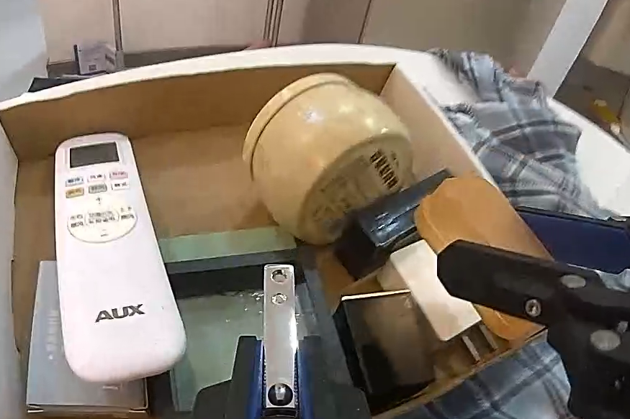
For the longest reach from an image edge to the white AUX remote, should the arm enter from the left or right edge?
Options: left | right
right
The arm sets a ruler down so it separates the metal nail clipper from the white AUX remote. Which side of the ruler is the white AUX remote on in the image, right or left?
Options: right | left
left
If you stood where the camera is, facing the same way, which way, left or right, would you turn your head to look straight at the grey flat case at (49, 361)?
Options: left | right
left
